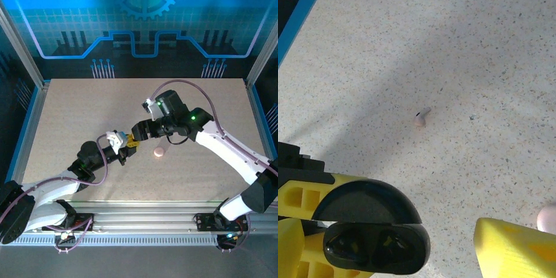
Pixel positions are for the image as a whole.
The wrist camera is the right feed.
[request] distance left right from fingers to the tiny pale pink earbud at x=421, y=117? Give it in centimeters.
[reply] 5.2 centimeters to the right.
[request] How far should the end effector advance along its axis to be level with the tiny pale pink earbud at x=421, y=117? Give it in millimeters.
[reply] 263 millimeters.
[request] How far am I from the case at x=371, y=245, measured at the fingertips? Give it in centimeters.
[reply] 1.2 centimeters.
